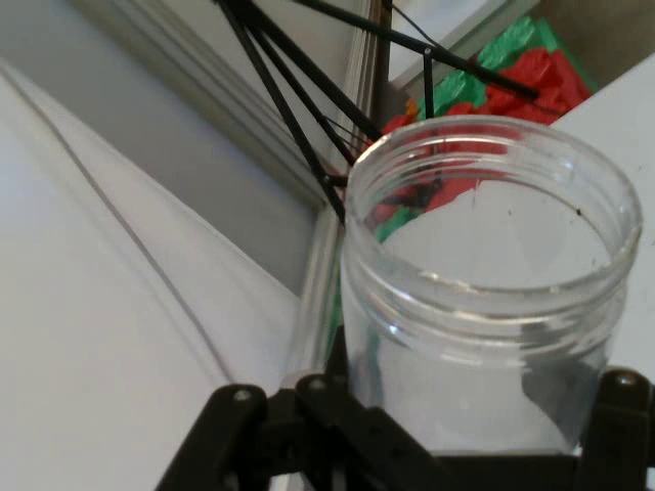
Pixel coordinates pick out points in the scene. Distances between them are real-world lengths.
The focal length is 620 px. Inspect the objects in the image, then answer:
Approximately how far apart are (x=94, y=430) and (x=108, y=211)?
0.956ft

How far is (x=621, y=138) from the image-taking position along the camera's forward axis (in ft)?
2.202

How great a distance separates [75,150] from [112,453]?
1.304 ft

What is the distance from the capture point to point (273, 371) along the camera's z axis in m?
0.897

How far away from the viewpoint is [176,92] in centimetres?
106.2

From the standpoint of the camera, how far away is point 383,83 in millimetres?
1706

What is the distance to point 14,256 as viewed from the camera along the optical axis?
68.4 centimetres

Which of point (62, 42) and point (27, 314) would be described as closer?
point (27, 314)

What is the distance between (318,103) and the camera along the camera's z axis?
1382mm

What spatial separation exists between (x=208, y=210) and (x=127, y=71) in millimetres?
262

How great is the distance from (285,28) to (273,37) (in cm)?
76.6

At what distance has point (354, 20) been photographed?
2.971ft

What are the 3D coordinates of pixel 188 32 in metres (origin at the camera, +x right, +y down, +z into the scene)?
(-0.238, -0.366, 1.069)

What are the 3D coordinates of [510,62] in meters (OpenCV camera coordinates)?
(0.325, -0.326, 1.114)

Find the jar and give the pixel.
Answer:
(482, 298)

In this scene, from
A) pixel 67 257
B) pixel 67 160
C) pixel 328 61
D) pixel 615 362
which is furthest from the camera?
pixel 328 61

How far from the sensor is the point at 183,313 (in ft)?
2.701

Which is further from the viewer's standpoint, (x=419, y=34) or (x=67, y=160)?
(x=419, y=34)
